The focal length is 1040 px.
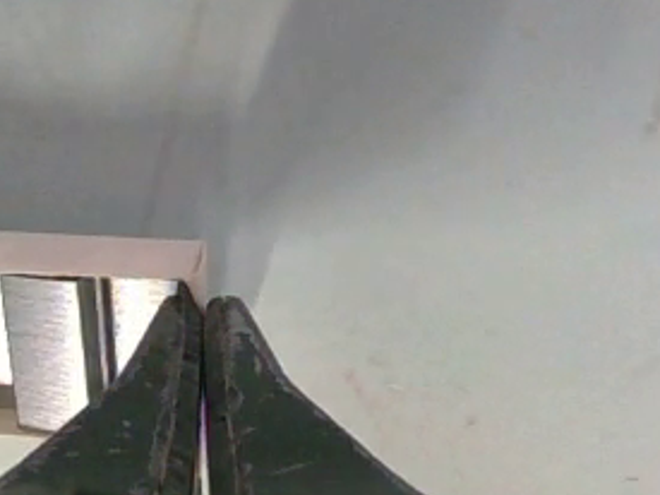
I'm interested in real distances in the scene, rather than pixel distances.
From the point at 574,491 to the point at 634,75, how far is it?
0.068m

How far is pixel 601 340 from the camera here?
166 mm

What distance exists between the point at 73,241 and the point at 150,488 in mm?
73

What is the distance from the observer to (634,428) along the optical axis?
17.1 centimetres

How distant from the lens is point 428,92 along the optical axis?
15.3 cm

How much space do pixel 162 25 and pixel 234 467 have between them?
82 millimetres

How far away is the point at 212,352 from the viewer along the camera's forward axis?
12.1 centimetres

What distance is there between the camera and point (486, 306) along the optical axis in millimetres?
164

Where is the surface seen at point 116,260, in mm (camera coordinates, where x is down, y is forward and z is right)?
(2, 145, -31)

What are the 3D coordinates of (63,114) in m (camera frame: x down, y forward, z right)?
(-0.020, 0.154, -0.041)

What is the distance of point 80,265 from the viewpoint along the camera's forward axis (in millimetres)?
143

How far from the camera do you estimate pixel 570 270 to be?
162 millimetres

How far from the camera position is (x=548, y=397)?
0.169 meters

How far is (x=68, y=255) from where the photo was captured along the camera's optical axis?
14.4 cm

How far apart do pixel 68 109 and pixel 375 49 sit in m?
0.047

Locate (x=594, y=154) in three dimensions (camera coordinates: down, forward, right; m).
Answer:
(-0.014, 0.156, 0.038)

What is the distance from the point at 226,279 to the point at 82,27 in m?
0.045

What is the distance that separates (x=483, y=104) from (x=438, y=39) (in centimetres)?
1.2
